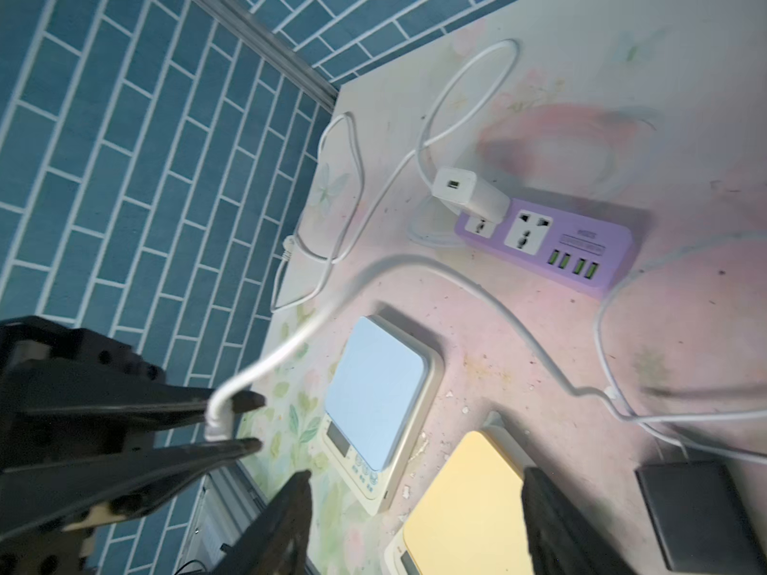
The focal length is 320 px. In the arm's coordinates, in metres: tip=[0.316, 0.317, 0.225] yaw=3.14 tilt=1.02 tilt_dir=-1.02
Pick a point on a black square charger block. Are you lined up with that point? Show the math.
Black square charger block: pixel (706, 535)
Spot straight below the gripper: (590, 449)
Gap right in the picture ≈ 0.059 m
Gap up in the picture ≈ -0.039 m
Picture right, in the arm's axes = (cos(yaw), sin(yaw)) = (cos(3.14), sin(3.14)) = (-1.000, 0.002)
Picture up, in the arm's axes = (-sin(yaw), cos(yaw)) = (-0.002, -1.000)
Move = gap right × picture right + gap up × picture up = 0.059 × (-1.000, 0.002) + (-0.039) × (-0.002, -1.000) = (-0.059, 0.039) m
Target = tip + move = (0.316, 0.317) + (-0.059, 0.039) = (0.257, 0.356) m
Length of the move = √((-0.059)² + 0.039²) = 0.071 m
Lined up (within 0.02 m)? 0.071 ≥ 0.02, so no
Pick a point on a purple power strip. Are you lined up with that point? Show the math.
Purple power strip: pixel (578, 250)
Spot straight below the gripper: (590, 449)
Gap right in the picture ≈ 0.022 m, after correcting for the viewing angle (in raw pixels, the point is left of the landing spot)
Gap up in the picture ≈ 0.138 m
Picture right, in the arm's axes = (cos(yaw), sin(yaw)) = (cos(3.14), sin(3.14)) = (-1.000, 0.002)
Picture up, in the arm's axes = (-sin(yaw), cos(yaw)) = (-0.002, -1.000)
Move = gap right × picture right + gap up × picture up = 0.022 × (-1.000, 0.002) + 0.138 × (-0.002, -1.000) = (-0.022, -0.138) m
Target = tip + move = (0.316, 0.317) + (-0.022, -0.138) = (0.294, 0.179) m
Length of the move = √((-0.022)² + (-0.138)²) = 0.140 m
Lined up (within 0.02 m)? 0.140 ≥ 0.02, so no
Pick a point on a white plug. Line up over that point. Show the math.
White plug: pixel (463, 190)
Spot straight below the gripper: (590, 449)
Gap right in the picture ≈ -0.044 m
Gap up in the picture ≈ 0.188 m
Picture right, in the arm's axes = (cos(yaw), sin(yaw)) = (cos(3.14), sin(3.14)) = (-1.000, 0.002)
Picture up, in the arm's axes = (-sin(yaw), cos(yaw)) = (-0.002, -1.000)
Move = gap right × picture right + gap up × picture up = -0.044 × (-1.000, 0.002) + 0.188 × (-0.002, -1.000) = (0.044, -0.188) m
Target = tip + move = (0.316, 0.317) + (0.044, -0.188) = (0.360, 0.129) m
Length of the move = √(0.044² + (-0.188)²) = 0.193 m
Lined up before moving (within 0.02 m)? 0.193 ≥ 0.02, so no
